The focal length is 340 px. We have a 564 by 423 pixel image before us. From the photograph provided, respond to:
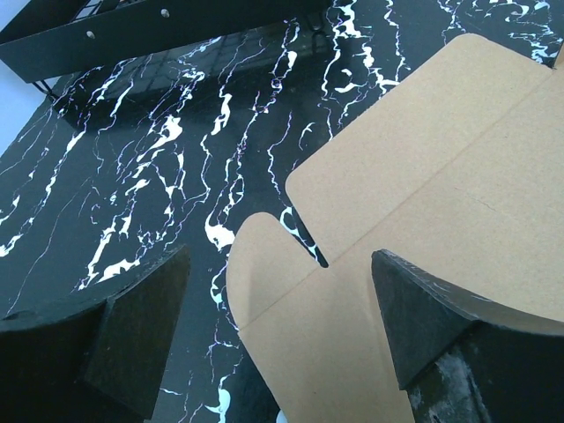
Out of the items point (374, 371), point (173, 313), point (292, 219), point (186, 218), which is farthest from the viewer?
point (186, 218)

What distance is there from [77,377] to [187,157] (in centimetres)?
23.1

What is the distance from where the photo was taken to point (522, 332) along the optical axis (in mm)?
61

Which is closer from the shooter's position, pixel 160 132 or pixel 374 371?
pixel 374 371

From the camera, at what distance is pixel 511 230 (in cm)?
16.4

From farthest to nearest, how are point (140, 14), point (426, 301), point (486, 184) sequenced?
1. point (140, 14)
2. point (486, 184)
3. point (426, 301)

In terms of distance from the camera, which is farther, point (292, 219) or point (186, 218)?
point (186, 218)

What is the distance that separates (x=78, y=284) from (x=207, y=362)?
12.6cm

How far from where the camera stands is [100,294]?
9.1 centimetres

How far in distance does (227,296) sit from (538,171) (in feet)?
0.586

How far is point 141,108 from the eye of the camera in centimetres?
35.2

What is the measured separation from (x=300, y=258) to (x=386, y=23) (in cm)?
23.5

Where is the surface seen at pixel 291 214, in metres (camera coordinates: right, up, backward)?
(0.005, 0.000, -0.219)

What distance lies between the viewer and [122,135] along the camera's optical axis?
13.19 inches

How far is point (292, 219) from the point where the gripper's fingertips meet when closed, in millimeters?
70

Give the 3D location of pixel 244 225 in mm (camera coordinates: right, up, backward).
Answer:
(-25, -7, -224)

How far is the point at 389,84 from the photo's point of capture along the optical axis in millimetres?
256

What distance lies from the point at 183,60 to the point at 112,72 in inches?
4.28

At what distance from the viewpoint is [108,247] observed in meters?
0.255

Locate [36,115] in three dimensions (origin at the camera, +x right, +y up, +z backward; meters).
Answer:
(-0.309, 0.125, -0.425)

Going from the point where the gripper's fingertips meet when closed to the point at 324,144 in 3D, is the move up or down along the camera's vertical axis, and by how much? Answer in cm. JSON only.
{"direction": "up", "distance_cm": 6.9}

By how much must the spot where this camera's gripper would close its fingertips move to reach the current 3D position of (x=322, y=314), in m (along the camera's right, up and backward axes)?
(0.022, -0.032, -0.026)

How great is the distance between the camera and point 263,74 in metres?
0.316

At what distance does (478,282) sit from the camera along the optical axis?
0.158 meters

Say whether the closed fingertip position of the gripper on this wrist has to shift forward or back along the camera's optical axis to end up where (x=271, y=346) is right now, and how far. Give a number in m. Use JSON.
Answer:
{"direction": "forward", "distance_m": 0.025}

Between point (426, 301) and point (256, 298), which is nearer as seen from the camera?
point (426, 301)

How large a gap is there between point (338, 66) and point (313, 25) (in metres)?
0.076
